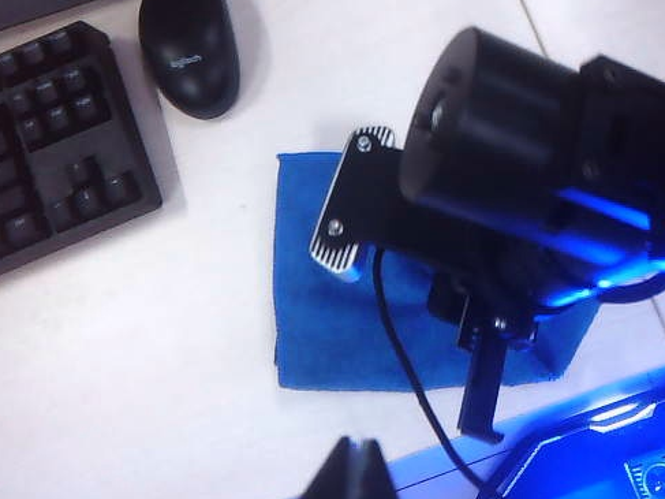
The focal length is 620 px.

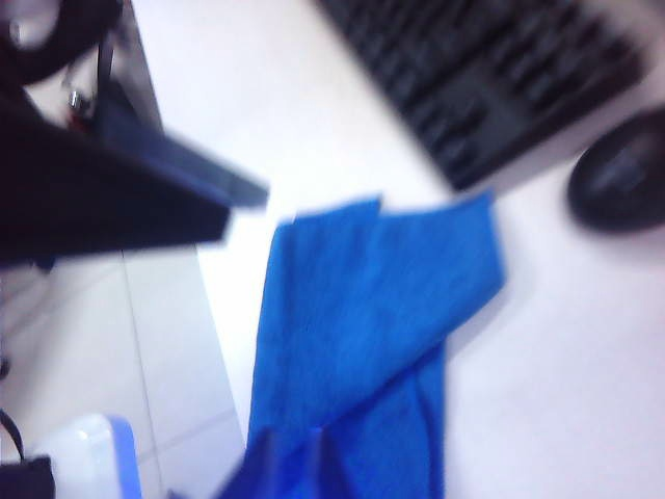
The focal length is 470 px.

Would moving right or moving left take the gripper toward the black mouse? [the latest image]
right
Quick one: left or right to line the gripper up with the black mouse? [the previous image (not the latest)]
left
